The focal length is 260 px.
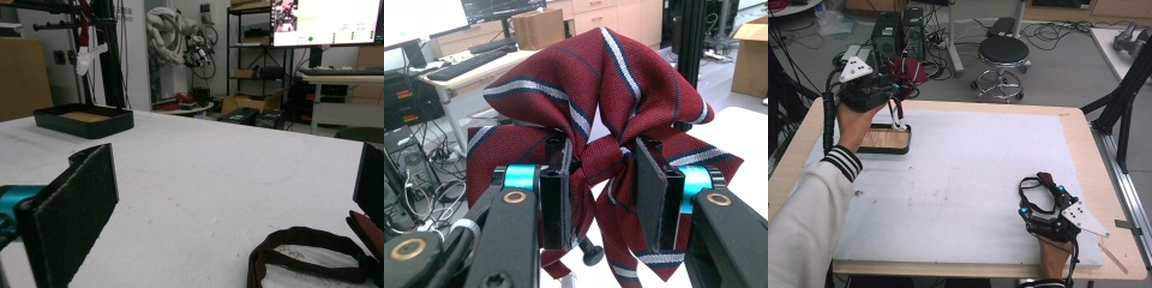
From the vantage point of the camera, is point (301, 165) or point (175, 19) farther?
point (175, 19)

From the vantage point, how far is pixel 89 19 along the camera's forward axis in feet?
1.50

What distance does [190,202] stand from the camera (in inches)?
9.76

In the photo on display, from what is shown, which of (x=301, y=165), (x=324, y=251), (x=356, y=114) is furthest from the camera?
(x=356, y=114)

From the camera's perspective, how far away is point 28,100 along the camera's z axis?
183.8cm

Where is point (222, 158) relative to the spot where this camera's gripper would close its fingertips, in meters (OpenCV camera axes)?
(0.025, 0.013, 0.230)

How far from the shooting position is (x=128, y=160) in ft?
1.16

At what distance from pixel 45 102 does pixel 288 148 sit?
77.89 inches

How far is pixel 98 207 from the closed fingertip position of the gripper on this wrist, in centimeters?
5.5

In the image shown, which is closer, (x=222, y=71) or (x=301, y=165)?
(x=301, y=165)

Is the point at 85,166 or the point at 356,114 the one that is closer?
the point at 85,166

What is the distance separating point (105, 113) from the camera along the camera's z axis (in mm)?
558

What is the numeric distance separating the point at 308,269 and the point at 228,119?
1.57 meters

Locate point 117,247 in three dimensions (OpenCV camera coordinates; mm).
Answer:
(-55, 76, 195)

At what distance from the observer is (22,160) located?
0.37 meters

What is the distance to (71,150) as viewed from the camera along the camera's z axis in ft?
1.30

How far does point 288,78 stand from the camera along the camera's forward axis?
2977mm

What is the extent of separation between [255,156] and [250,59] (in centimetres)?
320.3

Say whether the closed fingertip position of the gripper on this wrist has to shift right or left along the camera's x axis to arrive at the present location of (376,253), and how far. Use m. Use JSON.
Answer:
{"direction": "right", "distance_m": 0.091}

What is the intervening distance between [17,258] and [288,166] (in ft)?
0.90

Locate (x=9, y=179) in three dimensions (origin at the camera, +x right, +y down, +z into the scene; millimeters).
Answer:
(-211, 41, 313)

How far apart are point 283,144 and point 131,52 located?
227.4cm

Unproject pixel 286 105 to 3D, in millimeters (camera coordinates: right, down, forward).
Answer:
(1032, -414, 2791)

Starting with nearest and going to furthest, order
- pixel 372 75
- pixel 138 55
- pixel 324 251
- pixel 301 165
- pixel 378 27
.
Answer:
pixel 324 251
pixel 301 165
pixel 372 75
pixel 378 27
pixel 138 55

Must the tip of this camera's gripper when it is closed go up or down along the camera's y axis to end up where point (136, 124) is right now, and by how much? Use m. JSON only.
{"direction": "up", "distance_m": 0.045}

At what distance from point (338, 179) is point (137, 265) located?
0.22 meters

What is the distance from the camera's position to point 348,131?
3.775 ft
